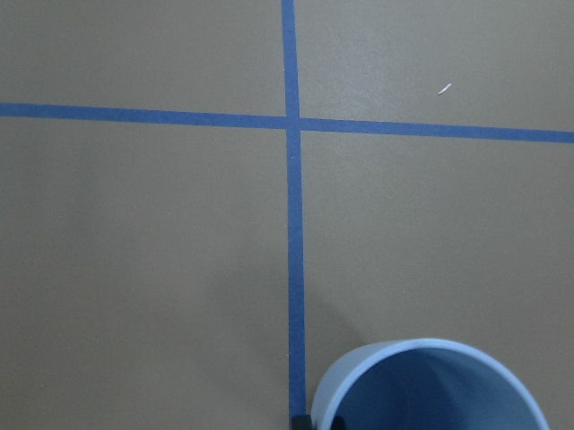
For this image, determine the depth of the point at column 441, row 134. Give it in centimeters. Approximately 31.5 cm.
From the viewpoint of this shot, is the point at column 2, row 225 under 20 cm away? no
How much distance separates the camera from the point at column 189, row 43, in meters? Approximately 0.311 m.
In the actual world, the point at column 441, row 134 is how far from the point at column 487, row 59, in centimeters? About 8.6 cm.
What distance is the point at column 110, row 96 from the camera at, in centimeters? The camera is 29.2 cm from the point at column 110, row 96.
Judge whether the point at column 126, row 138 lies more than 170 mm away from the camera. yes
